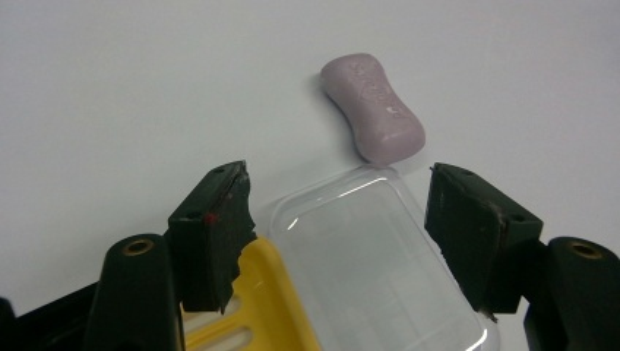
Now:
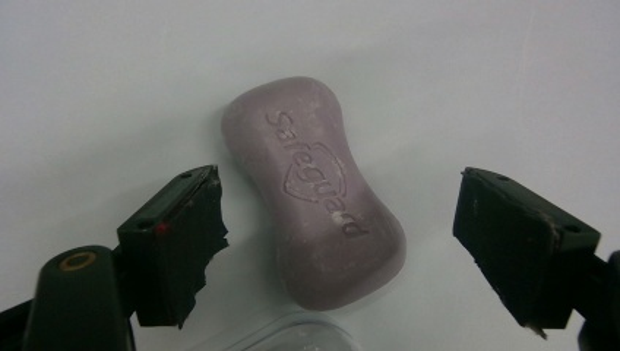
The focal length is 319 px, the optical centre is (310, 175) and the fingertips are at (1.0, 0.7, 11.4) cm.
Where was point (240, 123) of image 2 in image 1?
[334, 69]
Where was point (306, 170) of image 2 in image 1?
[371, 90]
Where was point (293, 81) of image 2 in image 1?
[360, 53]
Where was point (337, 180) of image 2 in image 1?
[387, 94]
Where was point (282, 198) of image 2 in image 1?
[359, 102]
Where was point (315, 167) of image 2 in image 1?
[376, 88]
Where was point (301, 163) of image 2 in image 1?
[369, 86]
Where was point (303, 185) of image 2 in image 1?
[370, 95]
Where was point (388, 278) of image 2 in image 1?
[417, 147]
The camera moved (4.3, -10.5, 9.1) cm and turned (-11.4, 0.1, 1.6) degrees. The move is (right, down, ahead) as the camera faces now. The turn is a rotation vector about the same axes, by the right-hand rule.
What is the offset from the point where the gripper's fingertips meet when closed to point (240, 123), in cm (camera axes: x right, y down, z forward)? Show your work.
Match in image 1: (334, 69)
Lens distortion: small
Corrected for the turn = (334, 69) rotated by (11.4, -0.1, -1.6) degrees = (331, -8)
Disparity in y = -8 − 123 = -131 px
Pixels from centre = -8 − 175 = -183 px
Depth = (focal length × move down − pixels from centre × move ahead) ÷ disparity = (319 × (-10.5) − (-183) × 9.1) ÷ (-131) = (-3349.5 − (-1665.3)) ÷ (-131) = -1684.2 ÷ (-131) = 12.9 cm
Right of the camera = (x − centre x) × depth ÷ focal length = (240 − 310) × 12.9 ÷ 319 = -2.8 cm
Down from the camera = (y − centre y) × depth ÷ focal length = (123 − 175) × 12.9 ÷ 319 = -2.1 cm
Offset = (right, down, depth) − fingertips = (-2.8, -2.1, 12.9) − (1.0, 0.7, 11.4) = (-3.8, -2.8, 1.5) cm
Would closing now pinch that exact spot? no
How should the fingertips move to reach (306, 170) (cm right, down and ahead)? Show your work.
Match in image 1: (371, 90)
Lens distortion: small
Corrected for the turn = (371, 90) rotated by (11.4, -0.1, -1.6) degrees = (372, 15)
Disparity in y = 15 − 170 = -155 px
Pixels from centre = 15 − 175 = -160 px
Depth = (focal length × move down − pixels from centre × move ahead) ÷ disparity = (319 × (-10.5) − (-160) × 9.1) ÷ (-155) = (-3349.5 − (-1456)) ÷ (-155) = -1893.5 ÷ (-155) = 12.2 cm
Right of the camera = (x − centre x) × depth ÷ focal length = (306 − 310) × 12.2 ÷ 319 = -0.2 cm
Down from the camera = (y − centre y) × depth ÷ focal length = (170 − 175) × 12.2 ÷ 319 = -0.2 cm
Offset = (right, down, depth) − fingertips = (-0.2, -0.2, 12.2) − (1.0, 0.7, 11.4) = (-1.2, -0.9, 0.8) cm
Would closing now pinch that exact spot? maybe
